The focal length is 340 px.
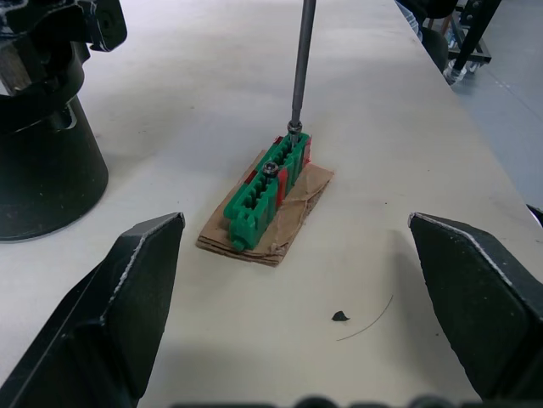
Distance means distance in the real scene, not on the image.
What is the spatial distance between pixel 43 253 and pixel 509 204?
15.7cm

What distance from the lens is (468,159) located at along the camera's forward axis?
13.6cm

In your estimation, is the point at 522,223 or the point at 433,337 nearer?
the point at 433,337

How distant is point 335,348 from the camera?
8.4 cm

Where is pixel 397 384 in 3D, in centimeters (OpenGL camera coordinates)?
(3.0, -4.4, -7.9)

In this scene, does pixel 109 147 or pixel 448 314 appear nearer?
pixel 448 314

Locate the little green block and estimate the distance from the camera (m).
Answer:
[267, 191], 0.102 m

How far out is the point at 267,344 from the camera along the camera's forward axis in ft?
0.277

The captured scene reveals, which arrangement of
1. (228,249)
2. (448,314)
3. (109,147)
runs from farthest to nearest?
(109,147) → (228,249) → (448,314)

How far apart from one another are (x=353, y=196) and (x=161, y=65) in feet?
0.437

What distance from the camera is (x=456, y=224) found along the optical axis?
0.085m

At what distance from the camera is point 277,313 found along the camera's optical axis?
3.55 inches

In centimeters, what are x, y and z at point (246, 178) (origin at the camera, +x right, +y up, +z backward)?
(-0.9, 0.9, -12.1)

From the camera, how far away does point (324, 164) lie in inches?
5.18

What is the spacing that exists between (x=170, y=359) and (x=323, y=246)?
5.4 cm

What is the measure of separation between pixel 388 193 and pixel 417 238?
0.028m

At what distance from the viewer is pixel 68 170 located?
4.01 inches

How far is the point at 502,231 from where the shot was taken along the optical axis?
0.364 feet
